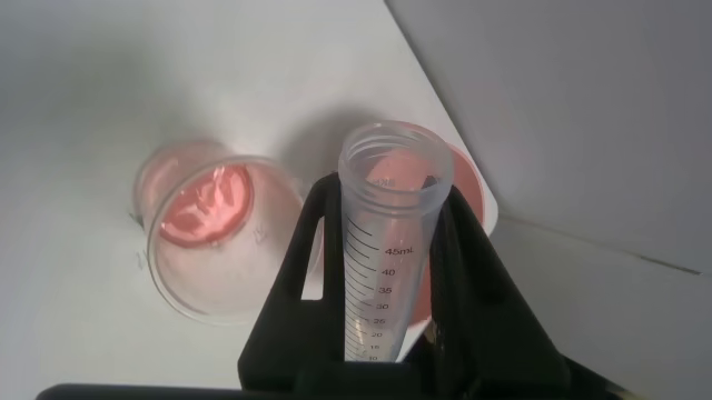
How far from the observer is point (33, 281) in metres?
0.206

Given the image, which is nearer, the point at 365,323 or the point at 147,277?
the point at 365,323

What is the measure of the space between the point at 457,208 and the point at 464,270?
0.024 m

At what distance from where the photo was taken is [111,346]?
23.6 cm

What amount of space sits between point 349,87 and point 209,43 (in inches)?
4.27

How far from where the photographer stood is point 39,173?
198mm

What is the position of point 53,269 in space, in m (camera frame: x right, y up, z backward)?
(-0.176, -0.039, -0.210)

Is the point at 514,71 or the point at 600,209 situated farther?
the point at 600,209

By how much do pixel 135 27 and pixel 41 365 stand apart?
0.210 metres

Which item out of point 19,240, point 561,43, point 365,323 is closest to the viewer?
point 365,323

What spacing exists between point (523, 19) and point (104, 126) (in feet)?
0.872

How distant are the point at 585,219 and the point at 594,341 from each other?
0.222 m

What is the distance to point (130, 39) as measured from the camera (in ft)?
0.679

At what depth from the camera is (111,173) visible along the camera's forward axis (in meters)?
0.216

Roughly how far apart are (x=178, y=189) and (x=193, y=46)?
9.1 centimetres

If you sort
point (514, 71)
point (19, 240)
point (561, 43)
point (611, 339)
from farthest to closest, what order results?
point (611, 339) > point (514, 71) > point (561, 43) > point (19, 240)

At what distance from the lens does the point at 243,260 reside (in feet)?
0.898

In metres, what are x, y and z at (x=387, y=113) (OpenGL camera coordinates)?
(0.030, 0.079, -0.317)

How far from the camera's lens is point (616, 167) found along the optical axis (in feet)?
0.904

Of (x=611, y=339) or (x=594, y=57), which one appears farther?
(x=611, y=339)

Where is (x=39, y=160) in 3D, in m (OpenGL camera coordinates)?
(-0.173, 0.024, -0.196)

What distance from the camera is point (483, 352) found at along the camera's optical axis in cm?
6.9

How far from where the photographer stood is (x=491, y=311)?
78mm
